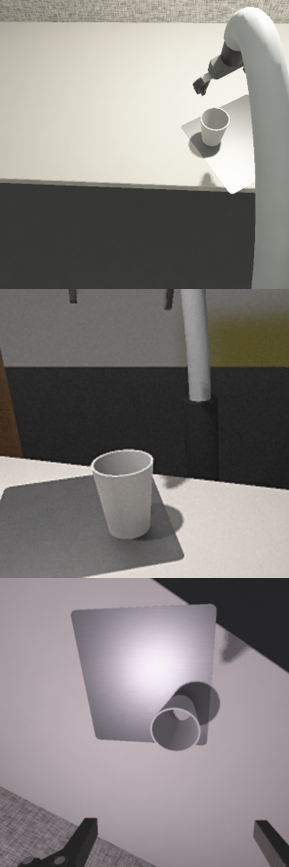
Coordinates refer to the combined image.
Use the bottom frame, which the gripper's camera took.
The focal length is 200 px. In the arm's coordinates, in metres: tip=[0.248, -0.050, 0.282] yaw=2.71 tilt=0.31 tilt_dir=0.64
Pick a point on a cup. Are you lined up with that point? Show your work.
Cup: at (176, 726)
Going straight down, the gripper lands at: (189, 713)
Offset right in the picture ≈ -0.023 m
Offset up in the picture ≈ -0.059 m
Picture right, in the arm's axes = (cos(yaw), sin(yaw)) = (cos(2.71), sin(2.71)) = (-0.908, 0.418)
Picture up, in the arm's axes = (-sin(yaw), cos(yaw)) = (-0.418, -0.908)
Move = offset right * picture right + offset up * picture up = -0.023 * (-0.908, 0.418) + (-0.059) * (-0.418, -0.908) = (0.046, 0.044) m
Target = tip + move = (0.248, -0.050) + (0.046, 0.044) = (0.294, -0.006) m
Length of the move = sqrt(0.046^2 + 0.044^2) = 0.064 m
Lined up (within 0.02 m)? 0.064 >= 0.02, so no
